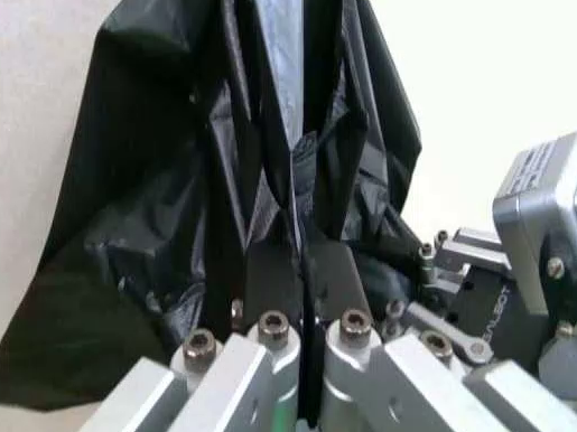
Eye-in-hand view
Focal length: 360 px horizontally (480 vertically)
[request] Report the depth value at the garbage bag at pixel column 239, row 151. (Unit: cm) Leave out the unit.
[reply] 14.4
